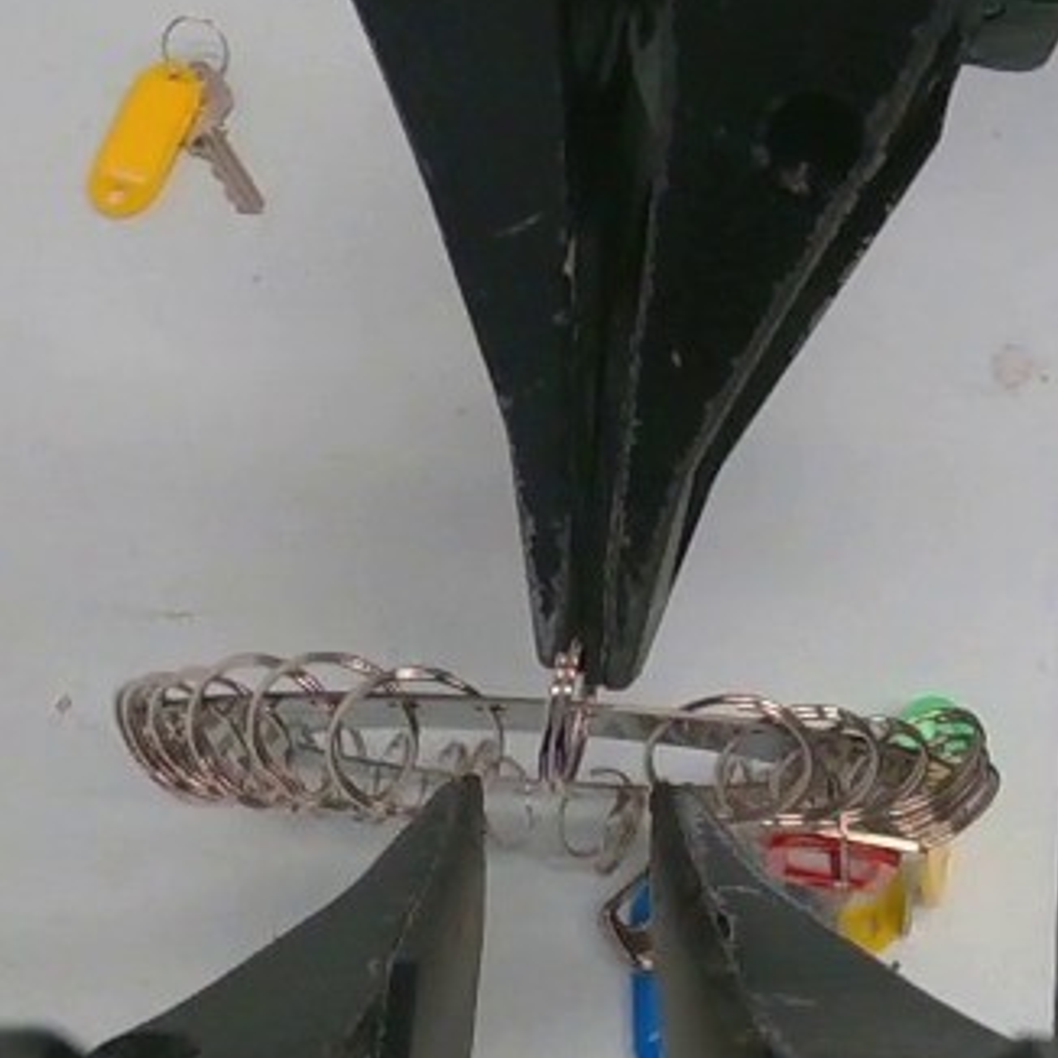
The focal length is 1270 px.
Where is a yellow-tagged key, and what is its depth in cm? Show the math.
Position in the image: (163, 102)
Opposite edges: (108, 215), (185, 61)
Apparent size = √((185 - 108)² + (215 - 61)²) = 172 px
Actual size ≈ 5.1 cm
Distance from the camera = focal length × actual size / apparent size = 1270 × 5.1 / 172 = 37.7 cm
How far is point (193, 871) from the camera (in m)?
0.310
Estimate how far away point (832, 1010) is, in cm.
8.2
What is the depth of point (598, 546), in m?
0.142
